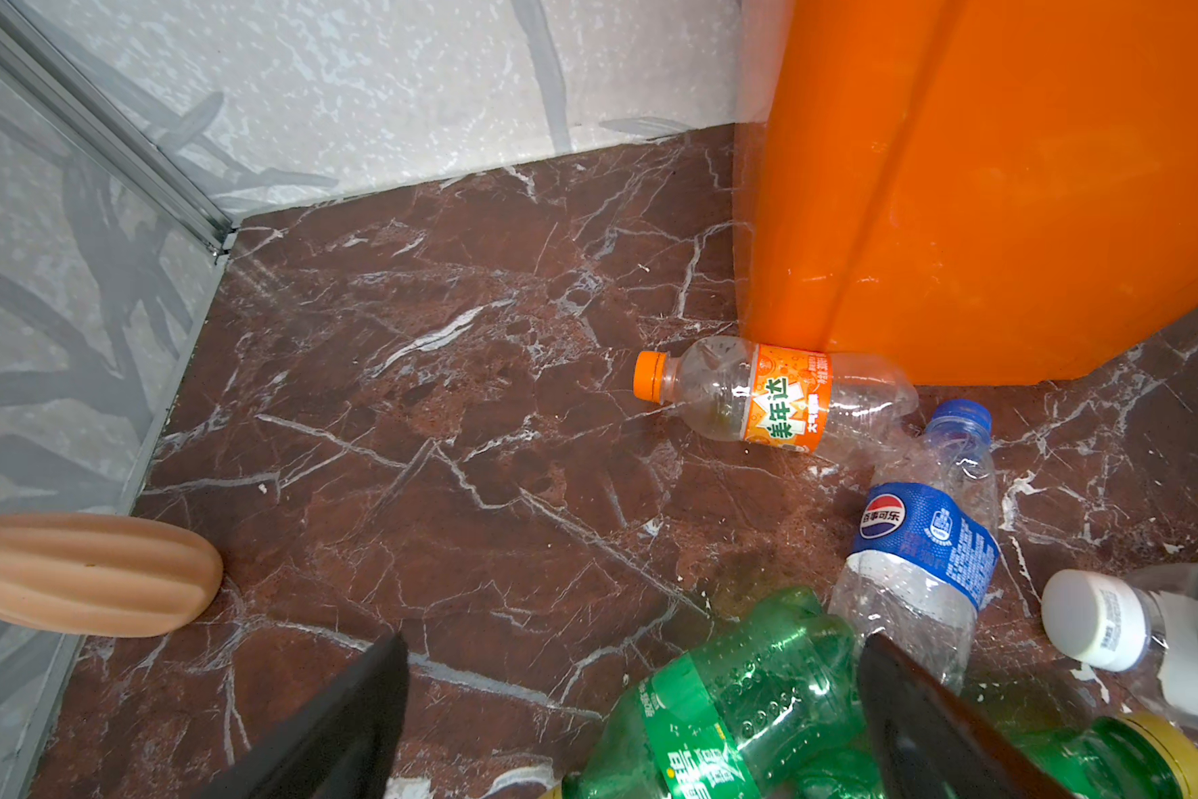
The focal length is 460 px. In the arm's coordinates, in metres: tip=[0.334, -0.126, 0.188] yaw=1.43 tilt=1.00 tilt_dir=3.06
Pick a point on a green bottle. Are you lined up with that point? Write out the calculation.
Green bottle: at (712, 731)
Spot straight below the gripper: (654, 679)
Offset right in the image ≈ 0.024 m
Offset up in the image ≈ -0.018 m
Image right, in the arm's axes = (cos(yaw), sin(yaw)) = (cos(1.43), sin(1.43)) = (0.140, 0.990)
Image up, in the arm's axes = (-sin(yaw), cos(yaw)) = (-0.990, 0.140)
Move = offset right × image right + offset up × image up = 0.024 × (0.140, 0.990) + (-0.018) × (-0.990, 0.140) = (0.021, 0.021) m
Target = tip + move = (0.334, -0.126) + (0.021, 0.021) = (0.355, -0.105) m
Length of the move = √(0.021² + 0.021²) = 0.030 m
Lined up (within 0.02 m)? 0.030 ≥ 0.02, so no
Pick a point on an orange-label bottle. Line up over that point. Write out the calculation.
Orange-label bottle: at (793, 373)
Spot straight below the gripper: (654, 679)
Offset right in the image ≈ 0.085 m
Offset up in the image ≈ 0.137 m
Image right, in the arm's axes = (cos(yaw), sin(yaw)) = (cos(1.43), sin(1.43)) = (0.140, 0.990)
Image up, in the arm's axes = (-sin(yaw), cos(yaw)) = (-0.990, 0.140)
Move = offset right × image right + offset up × image up = 0.085 × (0.140, 0.990) + 0.137 × (-0.990, 0.140) = (-0.124, 0.103) m
Target = tip + move = (0.334, -0.126) + (-0.124, 0.103) = (0.210, -0.023) m
Length of the move = √((-0.124)² + 0.103²) = 0.161 m
Lined up before moving (within 0.02 m)? 0.161 ≥ 0.02, so no
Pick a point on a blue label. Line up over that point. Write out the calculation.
Blue label: at (915, 526)
Spot straight below the gripper: (654, 679)
Offset right in the image ≈ 0.132 m
Offset up in the image ≈ 0.060 m
Image right, in the arm's axes = (cos(yaw), sin(yaw)) = (cos(1.43), sin(1.43)) = (0.140, 0.990)
Image up, in the arm's axes = (-sin(yaw), cos(yaw)) = (-0.990, 0.140)
Move = offset right × image right + offset up × image up = 0.132 × (0.140, 0.990) + 0.060 × (-0.990, 0.140) = (-0.041, 0.139) m
Target = tip + move = (0.334, -0.126) + (-0.041, 0.139) = (0.293, 0.013) m
Length of the move = √((-0.041)² + 0.139²) = 0.145 m
Lined up before moving (within 0.02 m)? 0.145 ≥ 0.02, so no
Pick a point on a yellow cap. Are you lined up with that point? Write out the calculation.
Yellow cap: at (1168, 742)
Spot straight below the gripper: (654, 679)
Offset right in the image ≈ 0.206 m
Offset up in the image ≈ -0.023 m
Image right, in the arm's axes = (cos(yaw), sin(yaw)) = (cos(1.43), sin(1.43)) = (0.140, 0.990)
Image up, in the arm's axes = (-sin(yaw), cos(yaw)) = (-0.990, 0.140)
Move = offset right × image right + offset up × image up = 0.206 × (0.140, 0.990) + (-0.023) × (-0.990, 0.140) = (0.052, 0.201) m
Target = tip + move = (0.334, -0.126) + (0.052, 0.201) = (0.386, 0.075) m
Length of the move = √(0.052² + 0.201²) = 0.208 m
Lined up (within 0.02 m)? 0.208 ≥ 0.02, so no
